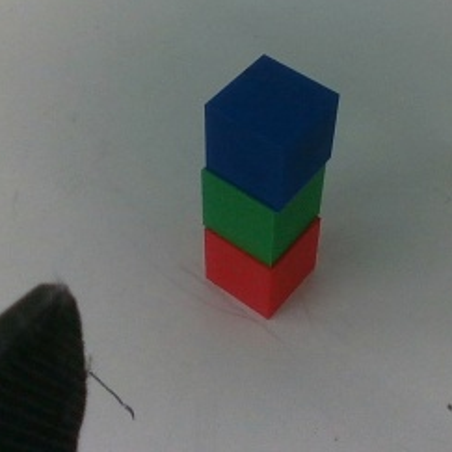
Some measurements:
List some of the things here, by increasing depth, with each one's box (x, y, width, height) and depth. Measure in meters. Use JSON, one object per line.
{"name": "blue cube", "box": [205, 56, 134, 156], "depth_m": 0.420}
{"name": "green cube", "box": [201, 167, 125, 99], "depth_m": 0.459}
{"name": "red cube", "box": [205, 218, 115, 100], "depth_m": 0.493}

